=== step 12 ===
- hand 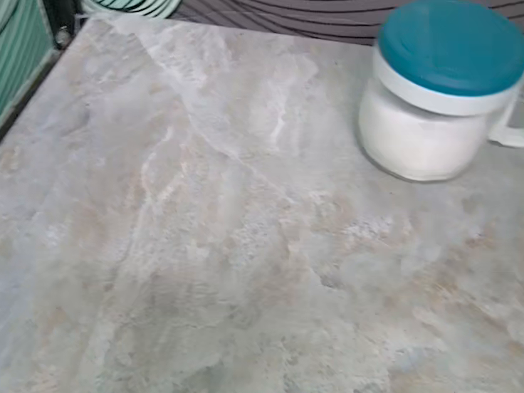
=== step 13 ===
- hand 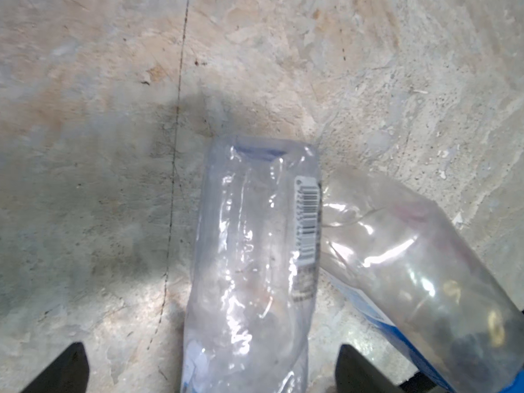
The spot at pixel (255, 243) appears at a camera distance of 115mm.
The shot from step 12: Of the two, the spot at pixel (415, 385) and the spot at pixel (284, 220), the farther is the spot at pixel (284, 220).
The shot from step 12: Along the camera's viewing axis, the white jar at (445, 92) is 282mm out.
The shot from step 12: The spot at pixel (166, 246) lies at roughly 295mm from the camera.
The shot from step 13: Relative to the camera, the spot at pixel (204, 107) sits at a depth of 147mm.
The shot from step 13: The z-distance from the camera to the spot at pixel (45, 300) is 126mm.
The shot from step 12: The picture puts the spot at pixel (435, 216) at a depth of 323mm.
